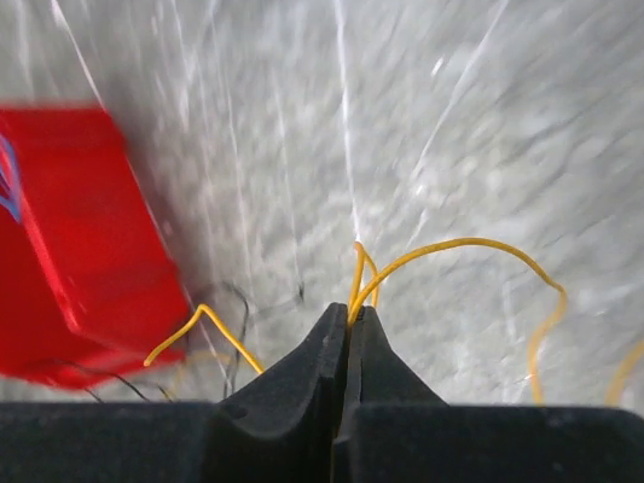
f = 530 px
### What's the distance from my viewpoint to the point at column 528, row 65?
~21.1 cm

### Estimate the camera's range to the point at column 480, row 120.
~22.6 cm

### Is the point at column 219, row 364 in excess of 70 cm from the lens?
no

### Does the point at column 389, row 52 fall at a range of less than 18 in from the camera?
yes

